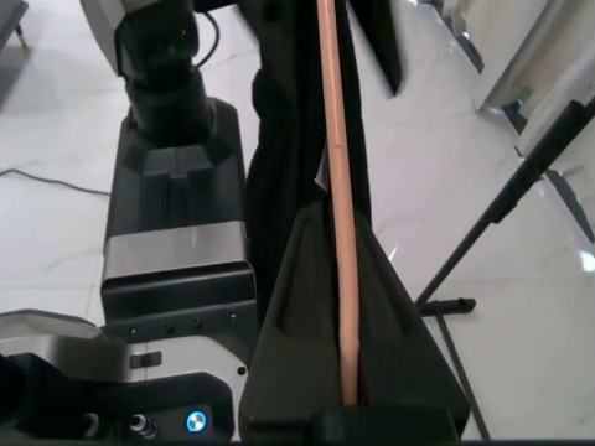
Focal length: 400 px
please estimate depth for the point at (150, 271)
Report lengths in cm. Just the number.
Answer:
38.9
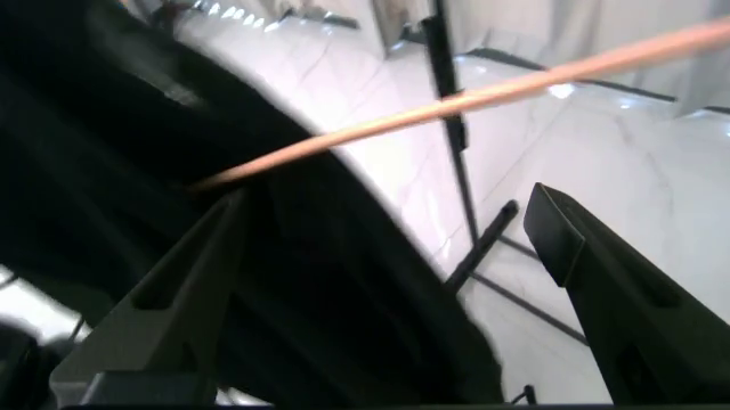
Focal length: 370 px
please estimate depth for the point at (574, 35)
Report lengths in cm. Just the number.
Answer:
124.9
